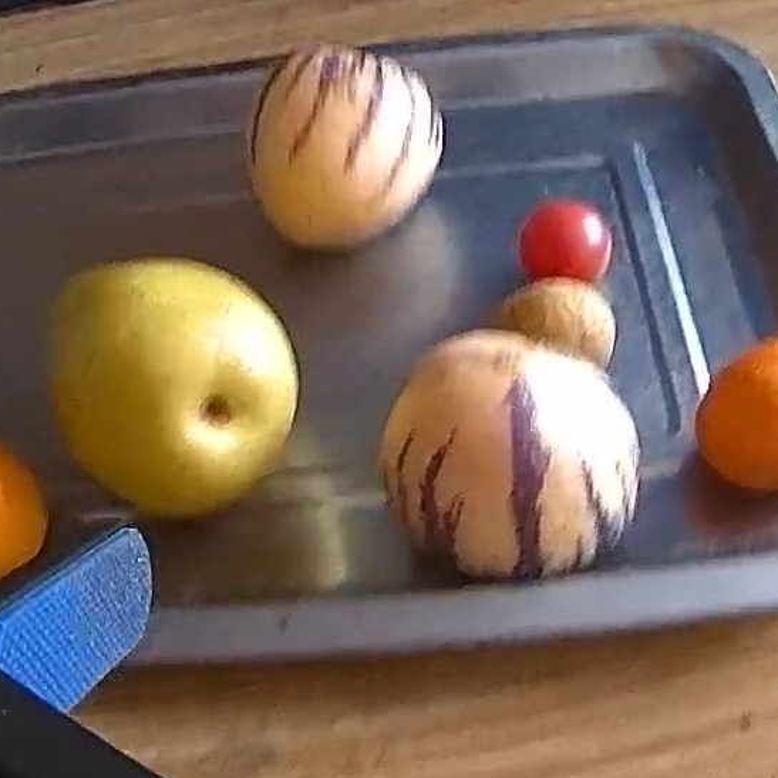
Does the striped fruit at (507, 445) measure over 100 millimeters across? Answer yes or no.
no
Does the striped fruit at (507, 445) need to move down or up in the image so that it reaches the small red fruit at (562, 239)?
up
